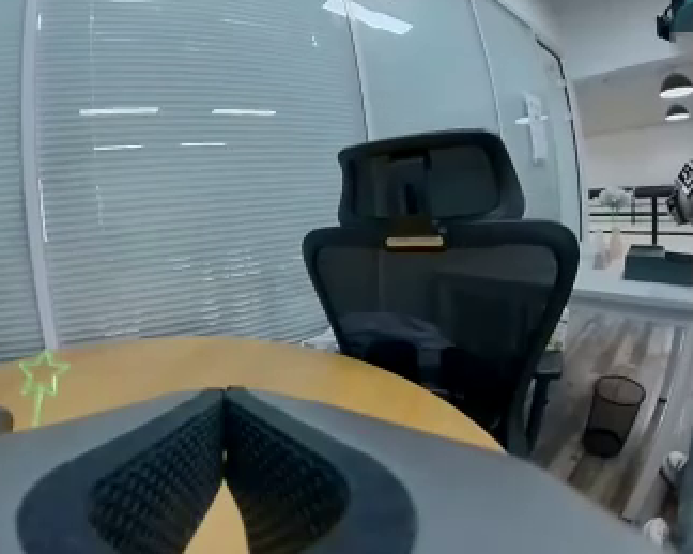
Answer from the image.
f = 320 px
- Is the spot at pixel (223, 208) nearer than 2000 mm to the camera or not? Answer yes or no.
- yes
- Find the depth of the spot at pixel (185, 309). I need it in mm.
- The camera is separated from the spot at pixel (185, 309) by 825 mm.
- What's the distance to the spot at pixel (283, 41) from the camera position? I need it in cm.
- The distance from the camera to the spot at pixel (283, 41) is 90.4 cm.
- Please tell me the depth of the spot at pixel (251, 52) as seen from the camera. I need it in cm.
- The distance from the camera to the spot at pixel (251, 52) is 83.8 cm.
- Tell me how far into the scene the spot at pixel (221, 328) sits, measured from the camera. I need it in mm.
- From the lens, the spot at pixel (221, 328) is about 907 mm away.
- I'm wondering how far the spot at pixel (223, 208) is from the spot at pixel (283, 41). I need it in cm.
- The distance from the spot at pixel (283, 41) to the spot at pixel (223, 208) is 61.6 cm.
